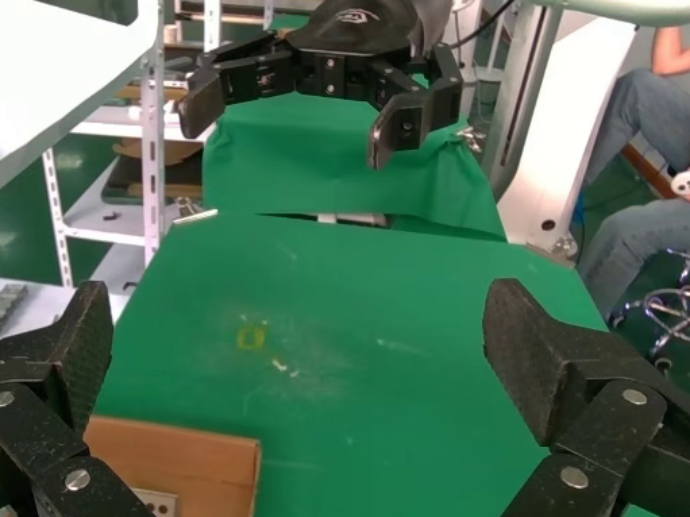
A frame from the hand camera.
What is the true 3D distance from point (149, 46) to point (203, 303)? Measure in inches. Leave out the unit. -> 12.4
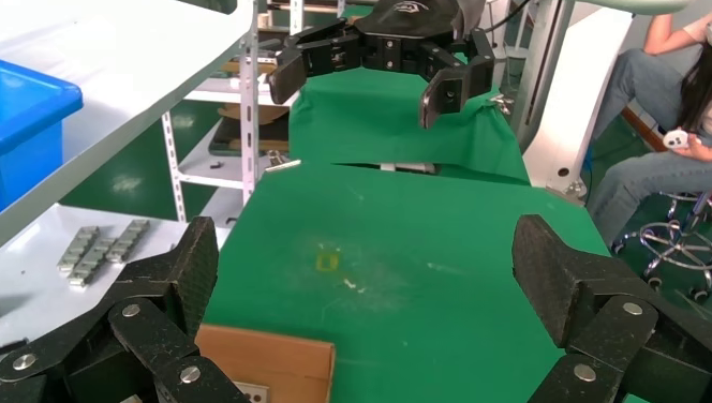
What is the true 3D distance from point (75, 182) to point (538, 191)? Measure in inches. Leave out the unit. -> 30.9
